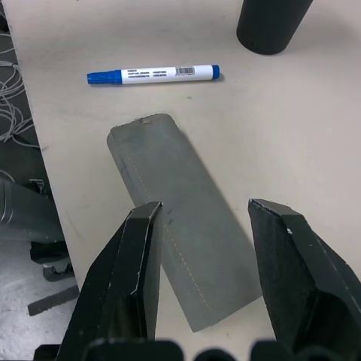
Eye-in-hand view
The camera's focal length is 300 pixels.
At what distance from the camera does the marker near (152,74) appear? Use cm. Somewhere near 27 centimeters.
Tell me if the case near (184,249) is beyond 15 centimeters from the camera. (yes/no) Yes.
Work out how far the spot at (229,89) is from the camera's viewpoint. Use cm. Around 28 centimeters.
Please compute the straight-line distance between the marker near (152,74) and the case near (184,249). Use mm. Roughly 161 millimeters.
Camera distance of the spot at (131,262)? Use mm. The spot at (131,262) sits about 66 millimeters away.
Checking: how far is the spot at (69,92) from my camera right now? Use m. I'd say 0.26 meters.
